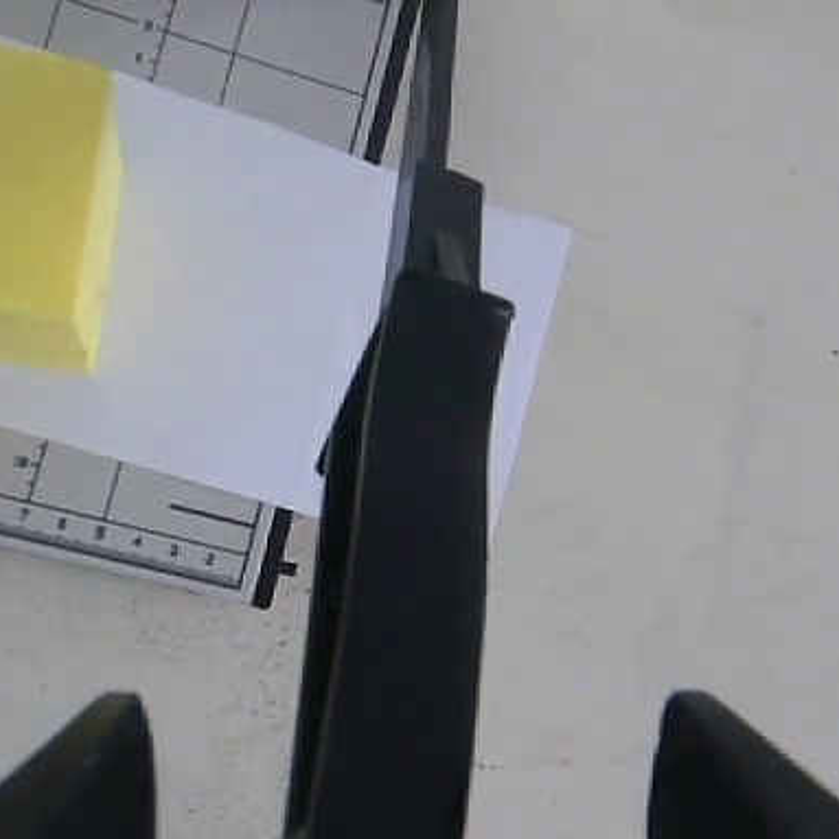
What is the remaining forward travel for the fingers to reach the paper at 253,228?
212 mm forward.

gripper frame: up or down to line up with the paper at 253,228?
It's up.

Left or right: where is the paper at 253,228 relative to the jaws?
Left, as far as I can tell.

